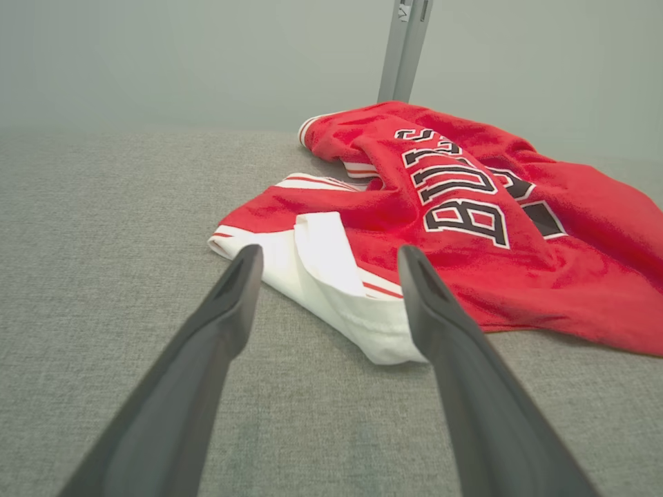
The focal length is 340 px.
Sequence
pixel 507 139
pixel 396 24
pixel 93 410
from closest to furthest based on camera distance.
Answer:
pixel 93 410 → pixel 507 139 → pixel 396 24

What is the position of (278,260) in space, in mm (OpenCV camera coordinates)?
(-32, 7, 202)

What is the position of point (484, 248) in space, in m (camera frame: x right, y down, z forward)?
(0.103, 0.000, 0.231)

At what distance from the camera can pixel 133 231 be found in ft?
0.75

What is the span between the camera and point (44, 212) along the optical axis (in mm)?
235

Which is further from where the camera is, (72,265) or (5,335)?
(72,265)

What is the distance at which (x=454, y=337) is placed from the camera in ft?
0.26

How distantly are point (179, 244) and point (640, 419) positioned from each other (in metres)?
0.28

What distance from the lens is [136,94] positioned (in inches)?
25.04

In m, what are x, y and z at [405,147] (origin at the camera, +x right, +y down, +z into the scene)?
(0.058, -0.080, 0.265)

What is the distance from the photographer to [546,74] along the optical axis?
70.6 centimetres

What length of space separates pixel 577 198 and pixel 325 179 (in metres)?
0.20

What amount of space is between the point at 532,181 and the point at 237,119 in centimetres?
58.7

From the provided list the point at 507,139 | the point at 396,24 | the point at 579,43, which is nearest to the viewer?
the point at 507,139

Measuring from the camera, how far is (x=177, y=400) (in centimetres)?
6.1

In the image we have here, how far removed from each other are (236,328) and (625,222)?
0.943 ft

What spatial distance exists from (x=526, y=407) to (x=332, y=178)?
26.7 centimetres

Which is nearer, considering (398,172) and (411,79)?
(398,172)

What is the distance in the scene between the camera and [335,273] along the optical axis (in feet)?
0.59

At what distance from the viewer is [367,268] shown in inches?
8.32

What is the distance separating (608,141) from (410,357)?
38.24 inches

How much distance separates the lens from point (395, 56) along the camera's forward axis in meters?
0.65

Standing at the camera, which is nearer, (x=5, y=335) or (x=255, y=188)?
(x=5, y=335)
